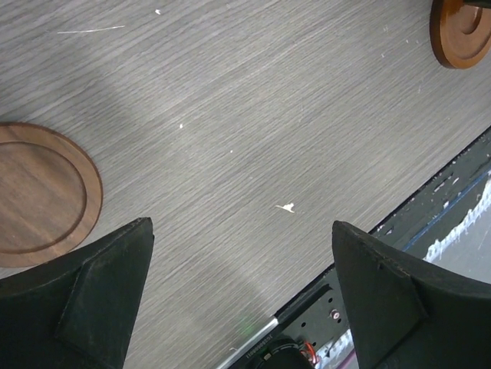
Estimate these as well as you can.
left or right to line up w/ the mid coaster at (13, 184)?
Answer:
left
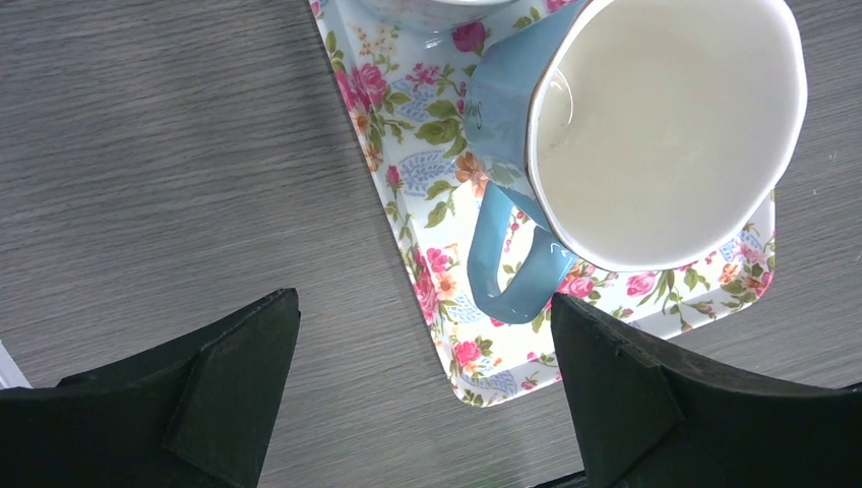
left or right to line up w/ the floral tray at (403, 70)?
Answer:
left
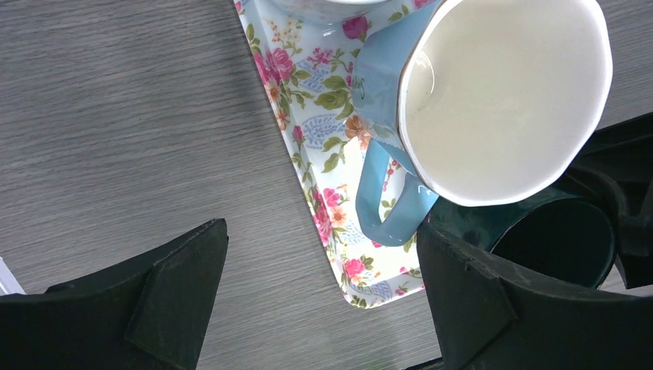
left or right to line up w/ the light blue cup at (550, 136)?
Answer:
right
